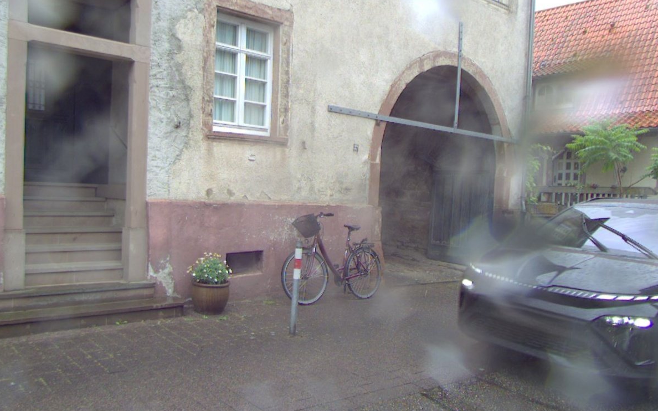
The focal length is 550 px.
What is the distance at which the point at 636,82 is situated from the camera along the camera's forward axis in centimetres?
2040

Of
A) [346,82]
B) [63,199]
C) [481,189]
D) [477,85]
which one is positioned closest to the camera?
[63,199]

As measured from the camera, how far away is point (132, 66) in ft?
19.4

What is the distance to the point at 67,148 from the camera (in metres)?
7.17

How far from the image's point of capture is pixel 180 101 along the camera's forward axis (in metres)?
6.29

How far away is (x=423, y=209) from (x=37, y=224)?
8.71m

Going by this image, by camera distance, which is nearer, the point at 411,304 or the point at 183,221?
the point at 183,221

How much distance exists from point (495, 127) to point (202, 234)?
22.5 ft

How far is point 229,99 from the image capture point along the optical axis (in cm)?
706

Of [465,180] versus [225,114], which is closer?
[225,114]

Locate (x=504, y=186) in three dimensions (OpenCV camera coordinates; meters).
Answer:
(3.48, -0.36, 11.40)

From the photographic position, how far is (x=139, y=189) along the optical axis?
6028 millimetres

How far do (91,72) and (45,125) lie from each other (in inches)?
38.2

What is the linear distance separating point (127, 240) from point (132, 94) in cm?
157

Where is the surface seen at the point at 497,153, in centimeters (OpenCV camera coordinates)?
(331, -100, 1129)

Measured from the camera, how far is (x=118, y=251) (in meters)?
6.01

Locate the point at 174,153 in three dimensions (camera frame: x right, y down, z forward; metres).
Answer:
(-1.82, -0.58, 6.27)

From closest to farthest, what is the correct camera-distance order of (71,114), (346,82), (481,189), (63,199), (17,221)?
(17,221) → (63,199) → (71,114) → (346,82) → (481,189)

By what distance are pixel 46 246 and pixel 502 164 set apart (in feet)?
28.3

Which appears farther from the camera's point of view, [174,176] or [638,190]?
[638,190]

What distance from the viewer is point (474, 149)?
11.7 meters

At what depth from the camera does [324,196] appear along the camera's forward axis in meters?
7.95

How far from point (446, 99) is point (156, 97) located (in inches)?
301
